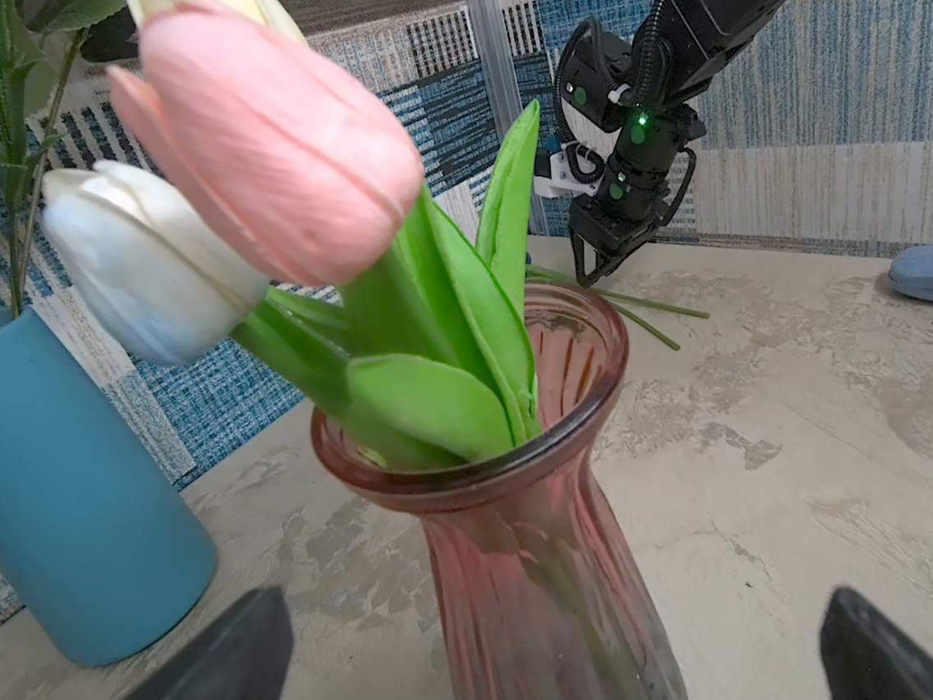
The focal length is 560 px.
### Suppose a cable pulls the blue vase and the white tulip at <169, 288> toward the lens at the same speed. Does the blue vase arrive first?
no

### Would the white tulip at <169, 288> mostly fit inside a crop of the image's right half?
no

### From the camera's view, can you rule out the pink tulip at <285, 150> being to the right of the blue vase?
no

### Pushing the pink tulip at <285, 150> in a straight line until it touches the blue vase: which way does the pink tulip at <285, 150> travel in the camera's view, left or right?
left

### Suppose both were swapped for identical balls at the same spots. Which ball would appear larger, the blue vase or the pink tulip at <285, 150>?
the pink tulip

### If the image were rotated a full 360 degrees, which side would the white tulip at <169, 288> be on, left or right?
left

